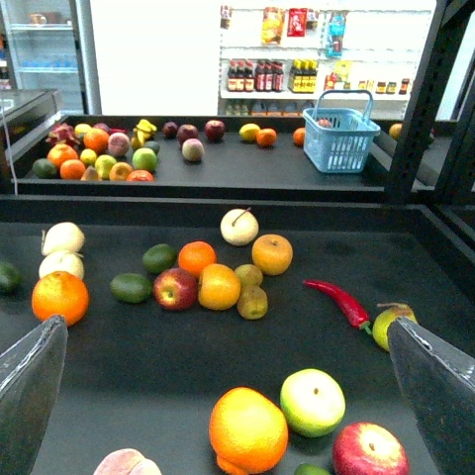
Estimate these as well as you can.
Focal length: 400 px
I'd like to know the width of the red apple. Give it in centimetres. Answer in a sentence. My estimate is 8.0 centimetres.
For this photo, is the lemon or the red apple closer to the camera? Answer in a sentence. Pretty sure it's the red apple.
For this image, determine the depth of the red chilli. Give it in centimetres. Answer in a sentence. It's roughly 71.5 centimetres from the lens.
